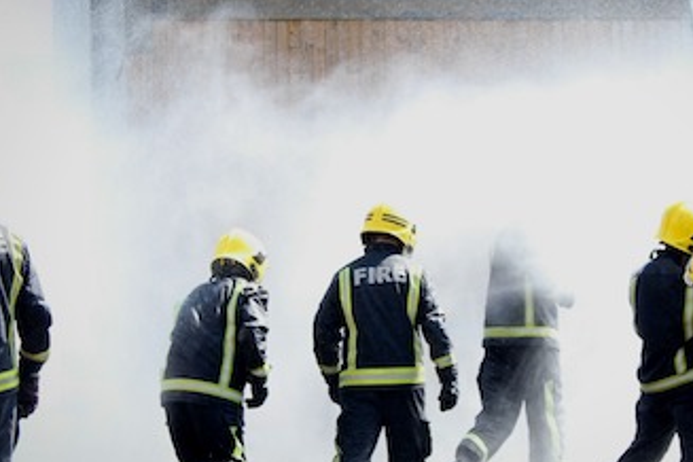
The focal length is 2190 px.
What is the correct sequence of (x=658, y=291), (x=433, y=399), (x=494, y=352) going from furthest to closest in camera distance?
1. (x=433, y=399)
2. (x=494, y=352)
3. (x=658, y=291)

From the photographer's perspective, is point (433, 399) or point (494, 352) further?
point (433, 399)

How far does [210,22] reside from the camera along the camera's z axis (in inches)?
646

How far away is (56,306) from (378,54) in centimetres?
373

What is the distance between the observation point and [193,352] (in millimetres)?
10147

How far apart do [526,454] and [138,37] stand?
4337mm

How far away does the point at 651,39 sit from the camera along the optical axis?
1653cm

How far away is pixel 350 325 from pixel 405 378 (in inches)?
14.5

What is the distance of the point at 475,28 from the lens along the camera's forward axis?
16553 mm

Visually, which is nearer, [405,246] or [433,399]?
[405,246]

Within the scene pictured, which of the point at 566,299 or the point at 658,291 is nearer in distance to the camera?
the point at 658,291

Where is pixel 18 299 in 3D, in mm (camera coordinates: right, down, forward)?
(-1363, 286, 9165)

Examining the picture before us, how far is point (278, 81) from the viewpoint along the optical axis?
16.3 m

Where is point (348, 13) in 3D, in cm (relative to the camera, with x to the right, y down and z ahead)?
(2, -164, 1659)

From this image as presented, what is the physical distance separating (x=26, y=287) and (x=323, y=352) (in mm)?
1818

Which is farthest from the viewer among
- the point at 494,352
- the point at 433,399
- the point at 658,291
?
the point at 433,399

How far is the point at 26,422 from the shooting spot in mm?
18296

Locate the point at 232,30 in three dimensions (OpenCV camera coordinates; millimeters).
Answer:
(-853, -1495, 16409)

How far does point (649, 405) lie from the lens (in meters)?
10.1

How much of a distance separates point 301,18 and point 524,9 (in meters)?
1.69

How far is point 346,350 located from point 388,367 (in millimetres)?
237

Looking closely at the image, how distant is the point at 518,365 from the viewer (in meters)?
11.8

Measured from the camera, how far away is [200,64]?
16278mm
